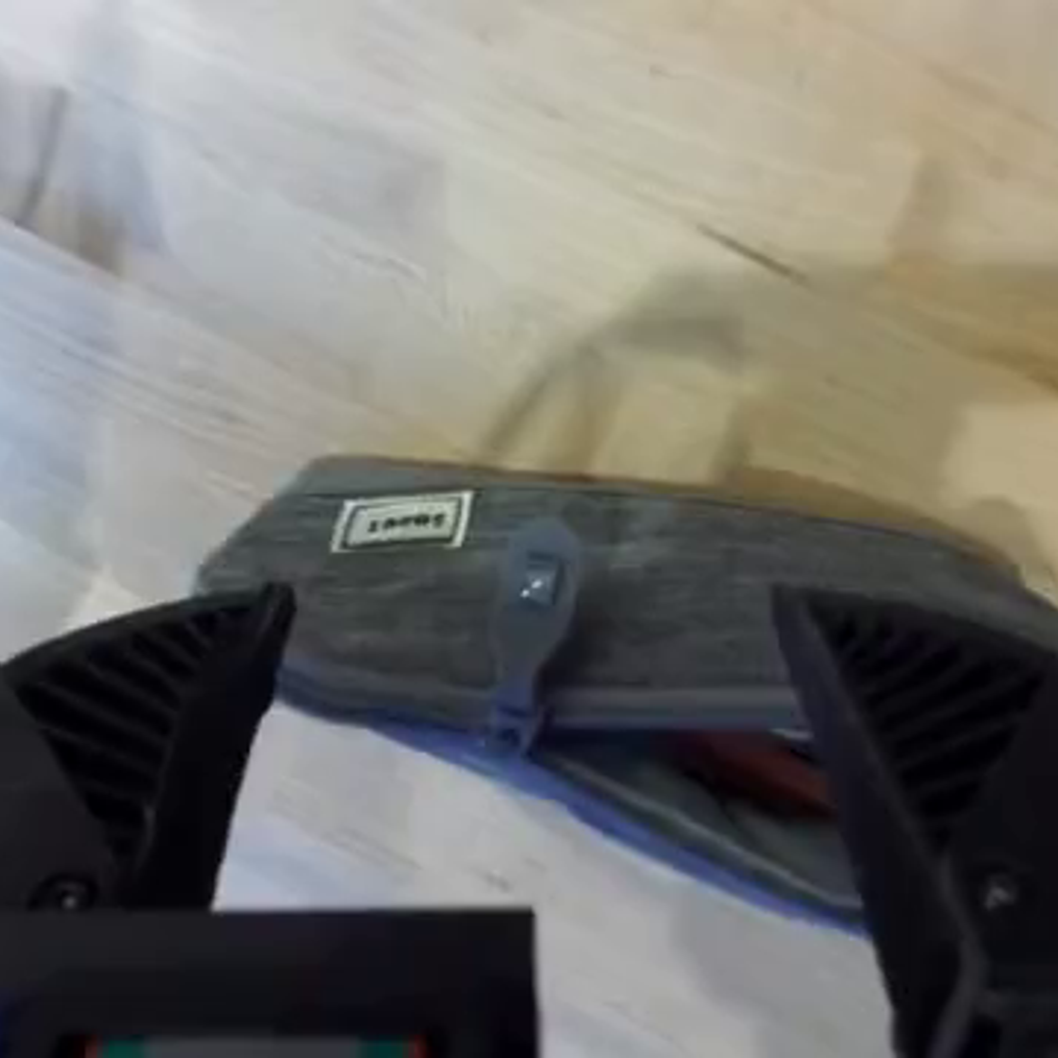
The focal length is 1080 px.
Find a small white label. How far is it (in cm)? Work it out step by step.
Location: (386, 518)
Edge pixels: (338, 525), (470, 518)
Apparent span = sqrt((470 - 338)**2 + (525 - 518)**2) = 132 px
True span ~ 3.7 cm
Distance = focal length * true span / apparent span = 1080 * 3.7 / 132 = 30.3 cm
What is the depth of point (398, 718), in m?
0.24
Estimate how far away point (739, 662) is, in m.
0.24
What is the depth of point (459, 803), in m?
0.35
